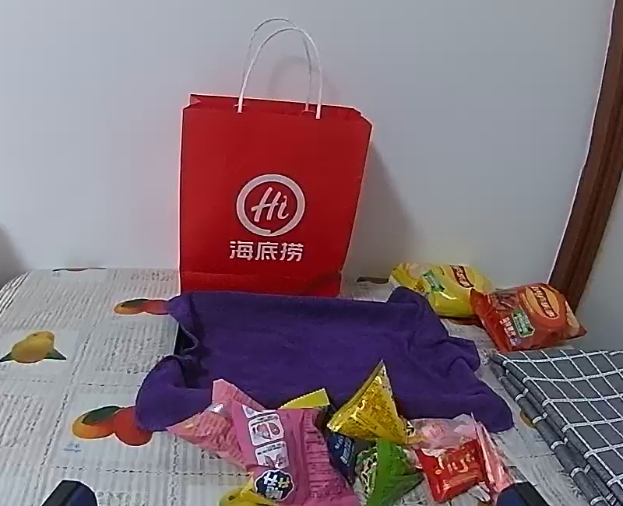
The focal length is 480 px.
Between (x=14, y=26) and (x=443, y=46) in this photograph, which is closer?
(x=14, y=26)

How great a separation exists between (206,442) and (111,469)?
0.304 feet

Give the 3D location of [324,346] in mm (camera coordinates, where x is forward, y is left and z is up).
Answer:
(584, -16, -115)

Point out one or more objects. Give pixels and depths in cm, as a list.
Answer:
- gold pyramid packet (372, 412): 38.6 cm
- red paper bag (275, 191): 59.2 cm
- pink packet (286, 455): 34.6 cm
- red packet (454, 471): 37.7 cm
- purple towel (306, 346): 57.9 cm
- green pyramid packet (384, 479): 34.3 cm

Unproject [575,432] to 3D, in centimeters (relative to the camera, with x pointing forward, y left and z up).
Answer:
(43.6, -29.1, -18.1)

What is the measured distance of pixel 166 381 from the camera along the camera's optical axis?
43.0 cm

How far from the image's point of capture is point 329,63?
2.171 feet

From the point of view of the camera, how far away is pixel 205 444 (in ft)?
1.208

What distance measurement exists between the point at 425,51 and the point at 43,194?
2.017ft

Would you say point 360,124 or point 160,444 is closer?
point 160,444

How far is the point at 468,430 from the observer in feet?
1.446

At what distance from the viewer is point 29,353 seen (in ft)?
1.614

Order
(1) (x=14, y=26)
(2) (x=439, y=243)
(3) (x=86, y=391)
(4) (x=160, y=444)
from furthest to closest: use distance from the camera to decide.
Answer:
(2) (x=439, y=243) → (1) (x=14, y=26) → (3) (x=86, y=391) → (4) (x=160, y=444)

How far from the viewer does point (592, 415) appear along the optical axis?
47.8cm

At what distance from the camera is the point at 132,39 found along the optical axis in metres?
0.594

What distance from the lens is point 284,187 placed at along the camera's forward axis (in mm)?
593

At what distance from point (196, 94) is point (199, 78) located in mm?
24

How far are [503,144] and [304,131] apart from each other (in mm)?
384
